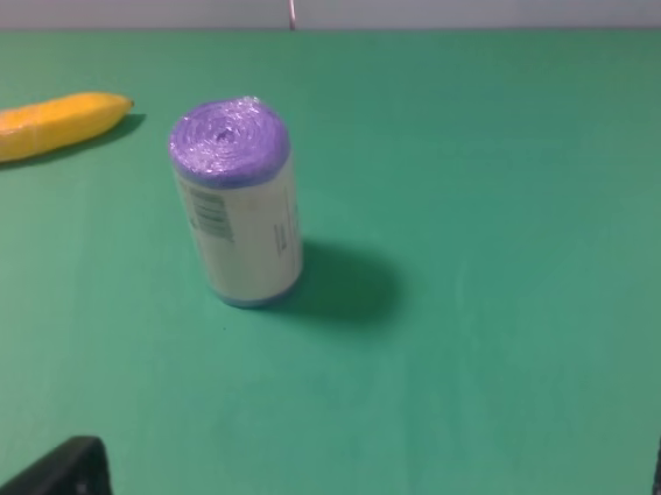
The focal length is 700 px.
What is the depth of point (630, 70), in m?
0.605
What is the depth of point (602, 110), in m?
0.571
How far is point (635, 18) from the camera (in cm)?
65.2
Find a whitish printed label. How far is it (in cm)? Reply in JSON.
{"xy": [234, 203], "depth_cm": 37.0}
